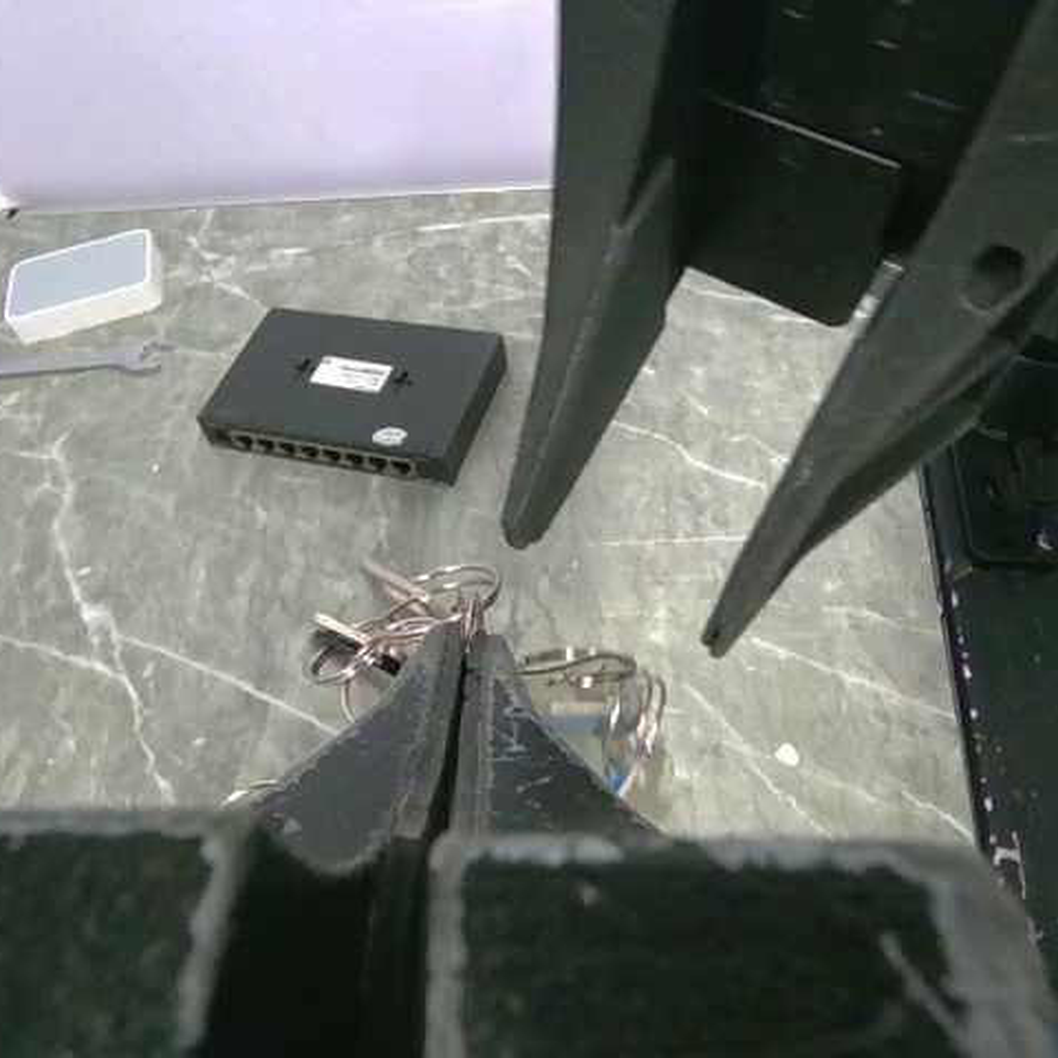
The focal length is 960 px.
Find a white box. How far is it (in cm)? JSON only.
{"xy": [82, 283], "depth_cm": 66.4}
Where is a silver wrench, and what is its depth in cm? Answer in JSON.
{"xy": [42, 360], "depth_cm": 64.5}
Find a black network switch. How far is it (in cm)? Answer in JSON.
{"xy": [351, 397], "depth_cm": 55.0}
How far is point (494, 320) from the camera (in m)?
0.61
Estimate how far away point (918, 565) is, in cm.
46.2
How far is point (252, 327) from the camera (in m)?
0.64
